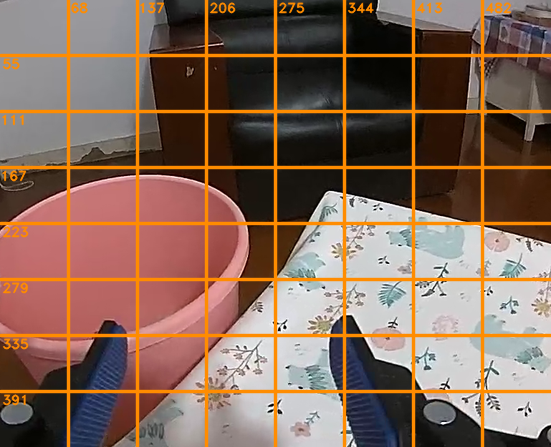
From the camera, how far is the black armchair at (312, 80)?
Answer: 4.5 feet
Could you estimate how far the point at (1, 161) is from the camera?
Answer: 5.6 feet
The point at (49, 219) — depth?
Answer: 1.3 feet
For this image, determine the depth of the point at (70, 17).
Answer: 4.9 feet
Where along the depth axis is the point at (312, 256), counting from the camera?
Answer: 1.2 feet
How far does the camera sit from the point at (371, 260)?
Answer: 1.2 feet
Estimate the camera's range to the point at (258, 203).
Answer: 4.1 feet
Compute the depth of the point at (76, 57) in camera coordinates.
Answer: 5.2 feet
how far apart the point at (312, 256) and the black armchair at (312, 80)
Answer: 3.8 feet
